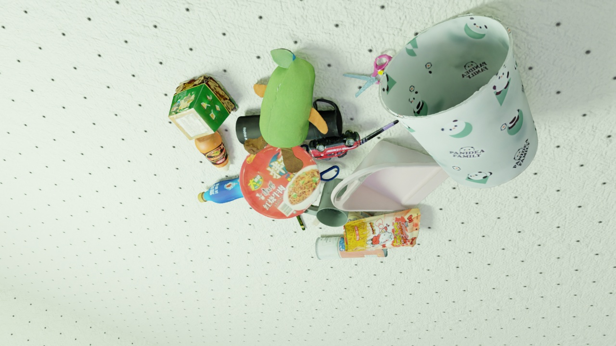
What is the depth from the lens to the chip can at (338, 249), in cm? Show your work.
Edge pixels: (315, 252), (386, 249)
Real size across the line of sight ≈ 21.8 cm
Apparent size = √((386 − 315)² + (252 − 249)²) = 71 px
Focal length ≈ 440 px
Distance = focal length × real size ÷ apparent size = 440 × 21.8 ÷ 71 = 135.1 cm
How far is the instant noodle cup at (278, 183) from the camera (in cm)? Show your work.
Edge pixels: (239, 181), (320, 181)
Real size across the line of sight ≈ 19.6 cm
Apparent size = 320 − 239 = 81 px
Distance = focal length × real size ÷ apparent size = 440 × 19.6 ÷ 81 = 106.5 cm
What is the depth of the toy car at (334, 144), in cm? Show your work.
Edge pixels: (309, 153), (360, 139)
Real size across the line of sight ≈ 12.2 cm
Apparent size = √((360 − 309)² + (153 − 139)²) = 53 px
Distance = focal length × real size ÷ apparent size = 440 × 12.2 ÷ 53 = 101.3 cm
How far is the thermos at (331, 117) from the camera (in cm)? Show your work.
Edge pixels: (235, 132), (341, 115)
Real size across the line of sight ≈ 24.7 cm
Apparent size = √((341 − 235)² + (132 − 115)²) = 107 px
Distance = focal length × real size ÷ apparent size = 440 × 24.7 ÷ 107 = 101.6 cm
